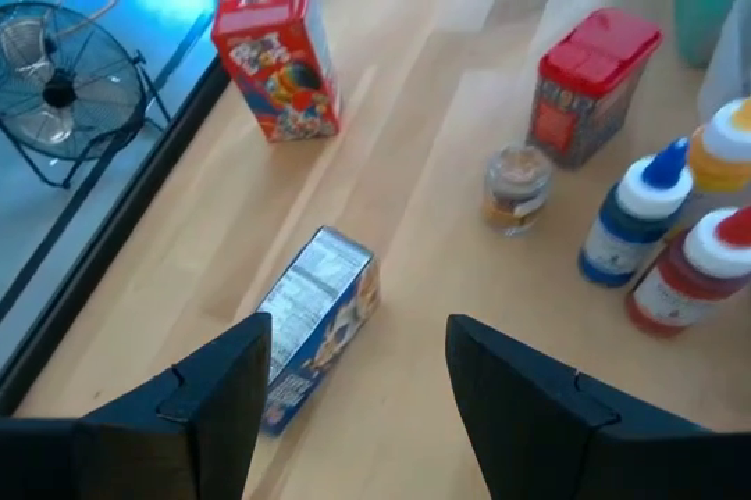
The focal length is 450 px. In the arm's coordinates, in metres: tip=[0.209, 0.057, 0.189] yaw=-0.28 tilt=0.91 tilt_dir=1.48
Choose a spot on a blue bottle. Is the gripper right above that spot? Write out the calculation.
Blue bottle: pixel (640, 210)
Going straight down, the gripper lands at: (410, 448)
Offset right in the image ≈ 0.128 m
Offset up in the image ≈ 0.093 m
Image right, in the arm's axes = (cos(yaw), sin(yaw)) = (cos(-0.28), sin(-0.28)) = (0.961, -0.276)
Image up, in the arm's axes = (-sin(yaw), cos(yaw)) = (0.276, 0.961)
Move = offset right × image right + offset up × image up = 0.128 × (0.961, -0.276) + 0.093 × (0.276, 0.961) = (0.149, 0.054) m
Target = tip + move = (0.209, 0.057) + (0.149, 0.054) = (0.358, 0.111) m
Distance to move = √(0.149² + 0.054²) = 0.158 m
Lined up (within 0.02 m)? 0.158 ≥ 0.02, so no
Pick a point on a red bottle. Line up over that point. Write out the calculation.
Red bottle: pixel (705, 264)
Going straight down, the gripper lands at: (410, 448)
Offset right in the image ≈ 0.145 m
Offset up in the image ≈ 0.060 m
Image right, in the arm's axes = (cos(yaw), sin(yaw)) = (cos(-0.28), sin(-0.28)) = (0.961, -0.276)
Image up, in the arm's axes = (-sin(yaw), cos(yaw)) = (0.276, 0.961)
Move = offset right × image right + offset up × image up = 0.145 × (0.961, -0.276) + 0.060 × (0.276, 0.961) = (0.156, 0.018) m
Target = tip + move = (0.209, 0.057) + (0.156, 0.018) = (0.365, 0.075) m
Distance to move = √(0.156² + 0.018²) = 0.157 m
Lined up already (within 0.02 m)? 0.157 ≥ 0.02, so no
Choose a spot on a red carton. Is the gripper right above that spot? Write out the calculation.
Red carton: pixel (594, 64)
Going straight down, the gripper lands at: (410, 448)
Offset right in the image ≈ 0.138 m
Offset up in the image ≈ 0.200 m
Image right, in the arm's axes = (cos(yaw), sin(yaw)) = (cos(-0.28), sin(-0.28)) = (0.961, -0.276)
Image up, in the arm's axes = (-sin(yaw), cos(yaw)) = (0.276, 0.961)
Move = offset right × image right + offset up × image up = 0.138 × (0.961, -0.276) + 0.200 × (0.276, 0.961) = (0.188, 0.154) m
Target = tip + move = (0.209, 0.057) + (0.188, 0.154) = (0.397, 0.211) m
Distance to move = √(0.188² + 0.154²) = 0.243 m
Lined up (within 0.02 m)? 0.243 ≥ 0.02, so no
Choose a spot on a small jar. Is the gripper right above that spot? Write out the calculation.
Small jar: pixel (520, 167)
Going straight down, the gripper lands at: (410, 448)
Offset right in the image ≈ 0.089 m
Offset up in the image ≈ 0.154 m
Image right, in the arm's axes = (cos(yaw), sin(yaw)) = (cos(-0.28), sin(-0.28)) = (0.961, -0.276)
Image up, in the arm's axes = (-sin(yaw), cos(yaw)) = (0.276, 0.961)
Move = offset right × image right + offset up × image up = 0.089 × (0.961, -0.276) + 0.154 × (0.276, 0.961) = (0.128, 0.123) m
Target = tip + move = (0.209, 0.057) + (0.128, 0.123) = (0.337, 0.180) m
Distance to move = √(0.128² + 0.123²) = 0.178 m
Lined up (within 0.02 m)? 0.178 ≥ 0.02, so no
